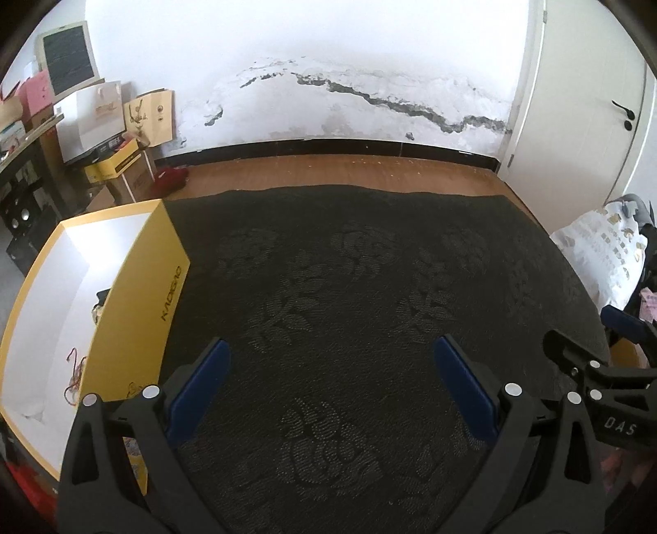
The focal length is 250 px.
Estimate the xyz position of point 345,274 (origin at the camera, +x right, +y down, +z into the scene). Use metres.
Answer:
(0.021, 0.010, 0.310)

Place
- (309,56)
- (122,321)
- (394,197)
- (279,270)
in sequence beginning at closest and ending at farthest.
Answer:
(122,321) < (279,270) < (394,197) < (309,56)

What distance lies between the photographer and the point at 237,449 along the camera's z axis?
174 mm

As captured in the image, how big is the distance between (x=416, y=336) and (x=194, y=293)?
268 mm

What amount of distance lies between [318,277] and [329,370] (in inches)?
4.57

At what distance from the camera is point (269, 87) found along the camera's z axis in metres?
1.148

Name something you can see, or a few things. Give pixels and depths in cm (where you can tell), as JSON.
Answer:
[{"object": "yellow box", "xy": [136, 312], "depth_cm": 18.4}, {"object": "white door", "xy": [583, 103]}, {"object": "red string bracelet", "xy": [76, 372]}, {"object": "dark patterned table cloth", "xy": [349, 288], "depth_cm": 29.7}]

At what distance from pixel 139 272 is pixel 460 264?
0.393m

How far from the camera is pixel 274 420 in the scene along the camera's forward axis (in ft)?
0.644

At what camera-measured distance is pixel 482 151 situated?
1464mm

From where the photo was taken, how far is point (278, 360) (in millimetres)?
237

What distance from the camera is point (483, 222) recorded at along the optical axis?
1.296 feet

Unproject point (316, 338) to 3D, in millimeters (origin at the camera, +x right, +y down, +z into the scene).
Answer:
(-13, 75, 254)

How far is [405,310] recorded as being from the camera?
278 mm

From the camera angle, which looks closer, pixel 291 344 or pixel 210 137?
pixel 291 344

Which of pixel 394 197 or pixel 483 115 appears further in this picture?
pixel 483 115

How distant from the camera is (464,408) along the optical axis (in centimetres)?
7.4

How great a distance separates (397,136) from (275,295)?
151.6cm
